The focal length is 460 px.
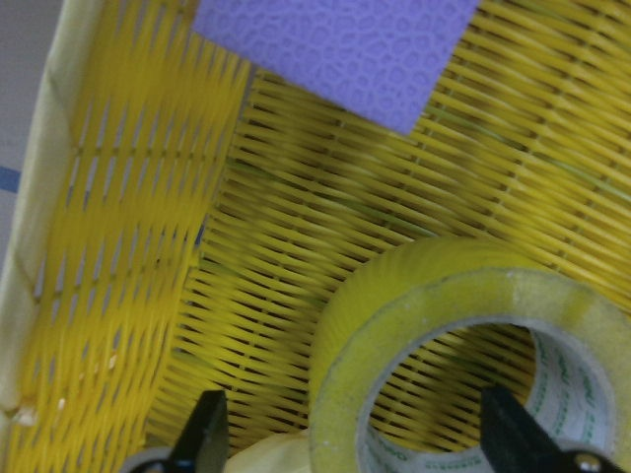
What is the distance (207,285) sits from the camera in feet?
0.650

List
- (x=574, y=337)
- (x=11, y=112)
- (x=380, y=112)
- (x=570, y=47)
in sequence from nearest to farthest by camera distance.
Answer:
(x=380, y=112)
(x=574, y=337)
(x=570, y=47)
(x=11, y=112)

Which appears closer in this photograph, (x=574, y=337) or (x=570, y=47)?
(x=574, y=337)

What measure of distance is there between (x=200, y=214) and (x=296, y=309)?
0.187 feet

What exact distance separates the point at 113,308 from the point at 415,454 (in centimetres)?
13.8

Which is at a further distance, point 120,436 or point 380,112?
point 120,436

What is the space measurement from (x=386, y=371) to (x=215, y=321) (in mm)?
91

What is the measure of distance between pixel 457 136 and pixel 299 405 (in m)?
0.135

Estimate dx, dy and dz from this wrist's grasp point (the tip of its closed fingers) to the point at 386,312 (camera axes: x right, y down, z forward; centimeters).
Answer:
(0.9, -3.5, -2.6)

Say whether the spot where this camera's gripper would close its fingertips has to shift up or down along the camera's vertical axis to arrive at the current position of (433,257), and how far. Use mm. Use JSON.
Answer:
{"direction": "up", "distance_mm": 50}

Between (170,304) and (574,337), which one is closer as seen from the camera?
(574,337)

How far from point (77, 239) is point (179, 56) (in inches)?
2.58

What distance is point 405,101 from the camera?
0.109m

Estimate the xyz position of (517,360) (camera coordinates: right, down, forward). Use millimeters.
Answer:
(84, 52, 193)

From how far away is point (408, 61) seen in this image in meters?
0.107

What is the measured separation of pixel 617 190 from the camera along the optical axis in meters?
0.173

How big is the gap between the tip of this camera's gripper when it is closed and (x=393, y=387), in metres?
0.048

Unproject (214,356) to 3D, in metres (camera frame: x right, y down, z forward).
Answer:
(-0.046, 0.053, 0.204)

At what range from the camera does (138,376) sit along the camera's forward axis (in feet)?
0.637

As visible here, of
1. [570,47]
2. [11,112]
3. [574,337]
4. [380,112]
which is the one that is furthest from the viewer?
[11,112]

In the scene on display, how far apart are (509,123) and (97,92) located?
0.139 m

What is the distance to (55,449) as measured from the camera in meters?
0.171

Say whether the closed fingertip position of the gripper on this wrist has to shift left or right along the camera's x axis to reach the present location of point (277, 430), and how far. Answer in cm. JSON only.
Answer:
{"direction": "left", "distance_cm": 3.1}

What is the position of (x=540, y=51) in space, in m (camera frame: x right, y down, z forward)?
(0.079, -0.066, 0.162)

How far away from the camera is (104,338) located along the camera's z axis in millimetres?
170

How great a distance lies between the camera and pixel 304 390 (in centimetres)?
21.1

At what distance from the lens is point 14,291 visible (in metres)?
0.132
